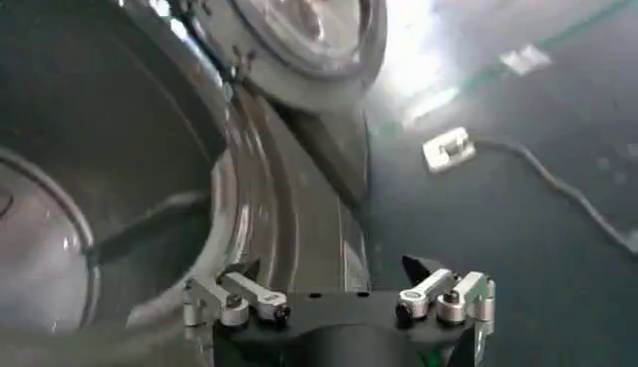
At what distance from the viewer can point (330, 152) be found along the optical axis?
2.379 ft

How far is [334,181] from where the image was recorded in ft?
2.402
